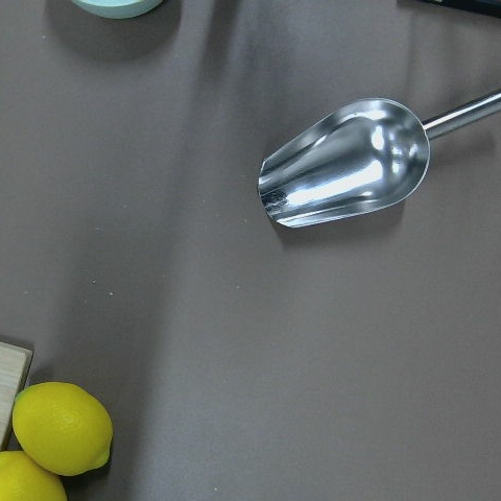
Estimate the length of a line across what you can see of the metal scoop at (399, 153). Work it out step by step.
Actual size ≈ 8.8 cm
Opposite edges: (375, 98), (415, 189)
Size in pixels = √((415 − 375)² + (189 − 98)²) = 99 px
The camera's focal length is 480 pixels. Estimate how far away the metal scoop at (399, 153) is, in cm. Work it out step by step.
Depth = focal length × actual size ÷ size in pixels = 480 × 8.8 ÷ 99 = 42.7 cm
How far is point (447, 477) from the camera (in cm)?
42.9
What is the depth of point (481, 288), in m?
0.443
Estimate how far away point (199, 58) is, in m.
0.470
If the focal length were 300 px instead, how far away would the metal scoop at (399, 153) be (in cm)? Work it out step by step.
Depth = focal length × actual size ÷ size in pixels = 300 × 8.8 ÷ 99 = 26.7 cm
